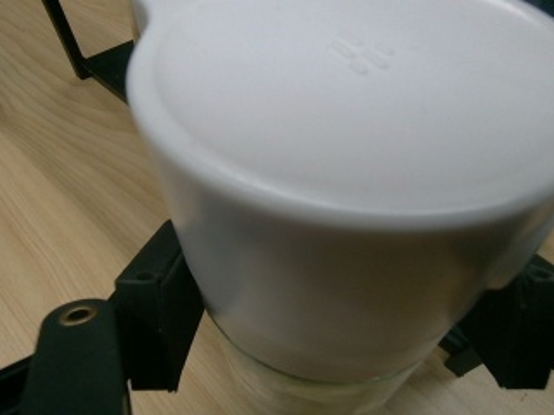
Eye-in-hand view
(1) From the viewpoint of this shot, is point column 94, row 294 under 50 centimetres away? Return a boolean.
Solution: True
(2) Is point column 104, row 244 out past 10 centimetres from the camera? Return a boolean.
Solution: True
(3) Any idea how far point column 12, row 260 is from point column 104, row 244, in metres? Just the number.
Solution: 0.055
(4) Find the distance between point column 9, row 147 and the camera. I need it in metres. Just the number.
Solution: 0.299
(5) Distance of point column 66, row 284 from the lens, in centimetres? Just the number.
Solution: 23.0
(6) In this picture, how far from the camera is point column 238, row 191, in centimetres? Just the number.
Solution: 4.2
